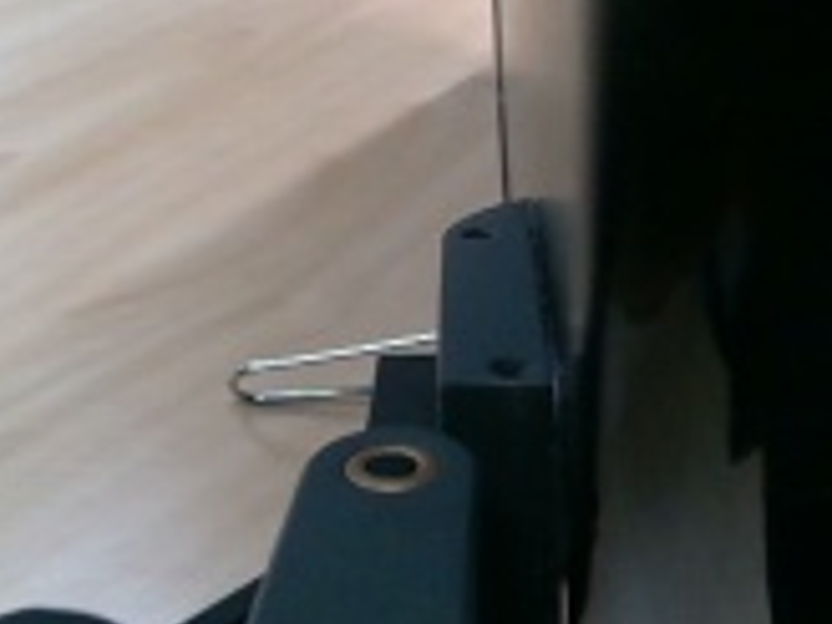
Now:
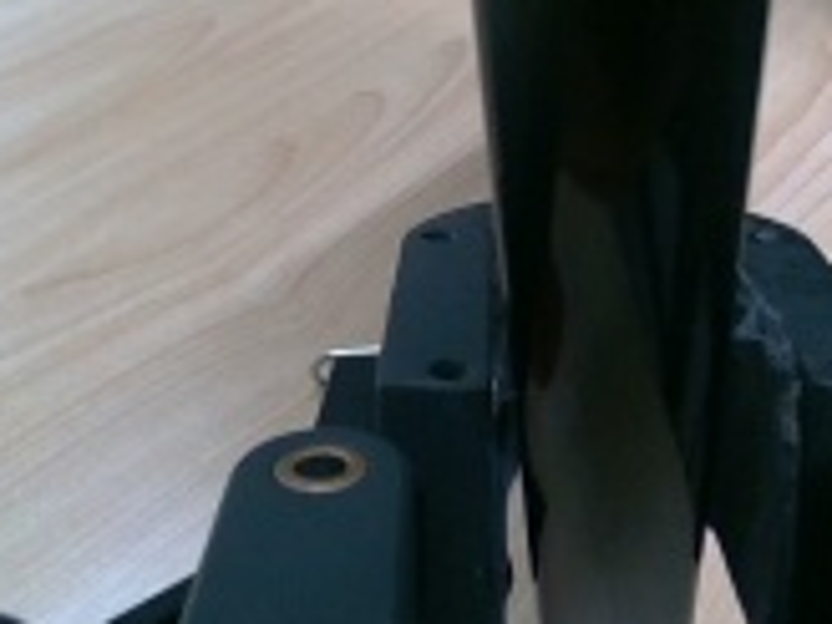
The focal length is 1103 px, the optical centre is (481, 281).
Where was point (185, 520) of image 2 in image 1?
[237, 558]
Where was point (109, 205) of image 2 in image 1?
[152, 223]
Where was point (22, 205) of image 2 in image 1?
[64, 223]
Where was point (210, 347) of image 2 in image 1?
[261, 374]
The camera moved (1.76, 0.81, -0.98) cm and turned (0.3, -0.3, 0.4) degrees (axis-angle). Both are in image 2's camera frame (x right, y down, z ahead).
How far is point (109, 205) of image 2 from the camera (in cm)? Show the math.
Same point in image 1: (152, 223)
Lens distortion: small
Without the rotation = (152, 223) rotated by (-0.3, 0.3, -0.4) degrees = (158, 231)
Shift in x = 158 - 109 = 49 px
Pixels from centre = 158 - 481 = -323 px
Depth = (focal length * move right - pixels from centre * move ahead) / shift = (1103 * 1.76 - (-323) * (-0.98)) / 49 = (1941.28 - 316.54) / 49 = 1624.74 / 49 = 33.2 cm
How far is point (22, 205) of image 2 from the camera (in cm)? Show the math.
Same point in image 1: (64, 223)
Lens distortion: small
Without the rotation = (64, 223) rotated by (-0.3, 0.3, -0.4) degrees = (70, 232)
Shift in x = 70 - 22 = 48 px
Pixels from centre = 70 - 481 = -411 px
Depth = (focal length * move right - pixels from centre * move ahead) / shift = (1103 * 1.76 - (-411) * (-0.98)) / 48 = (1941.28 - 402.78) / 48 = 1538.5 / 48 = 32.1 cm
